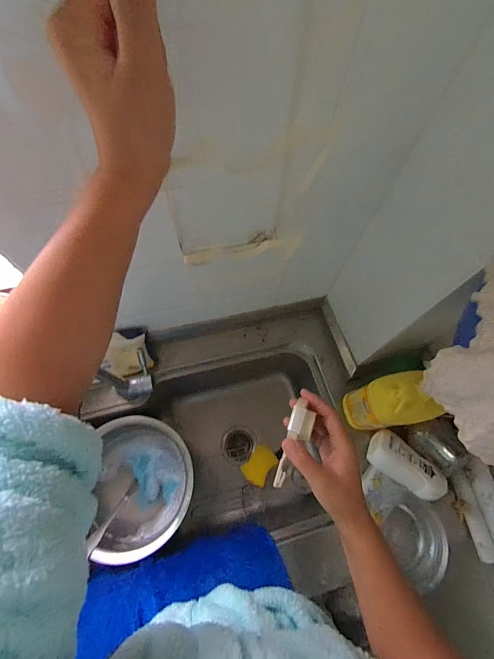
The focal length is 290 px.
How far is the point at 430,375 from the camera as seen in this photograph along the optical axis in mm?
329

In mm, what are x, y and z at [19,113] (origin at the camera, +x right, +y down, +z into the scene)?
(-410, -389, 528)

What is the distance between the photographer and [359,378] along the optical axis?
714mm

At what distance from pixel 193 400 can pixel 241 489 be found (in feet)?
0.934

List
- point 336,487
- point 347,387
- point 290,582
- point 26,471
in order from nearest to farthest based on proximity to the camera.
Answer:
point 26,471 < point 336,487 < point 290,582 < point 347,387

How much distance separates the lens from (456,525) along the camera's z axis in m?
0.645

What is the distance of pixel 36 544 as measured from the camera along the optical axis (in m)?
0.173

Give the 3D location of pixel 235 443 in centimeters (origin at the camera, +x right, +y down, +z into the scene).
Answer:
(-3.4, 33.8, 87.4)

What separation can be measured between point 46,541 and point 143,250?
0.569m

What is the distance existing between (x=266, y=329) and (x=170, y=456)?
0.421 meters

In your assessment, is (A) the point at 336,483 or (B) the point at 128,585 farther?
(B) the point at 128,585

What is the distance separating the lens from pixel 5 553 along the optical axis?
16.2cm

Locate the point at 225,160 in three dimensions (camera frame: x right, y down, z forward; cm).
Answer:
(-5.6, -43.2, 75.2)

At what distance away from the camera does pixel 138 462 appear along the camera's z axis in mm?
775

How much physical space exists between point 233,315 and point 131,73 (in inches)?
24.75

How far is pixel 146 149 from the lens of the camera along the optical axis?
20.5 centimetres

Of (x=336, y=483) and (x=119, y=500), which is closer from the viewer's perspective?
(x=336, y=483)

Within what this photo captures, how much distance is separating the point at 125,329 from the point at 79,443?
0.463 meters

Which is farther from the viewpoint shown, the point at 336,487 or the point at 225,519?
the point at 225,519

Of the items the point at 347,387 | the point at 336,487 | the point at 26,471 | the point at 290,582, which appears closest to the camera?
the point at 26,471

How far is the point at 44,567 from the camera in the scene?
0.171m

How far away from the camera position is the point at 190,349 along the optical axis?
2.523 ft

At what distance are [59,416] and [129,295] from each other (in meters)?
0.472
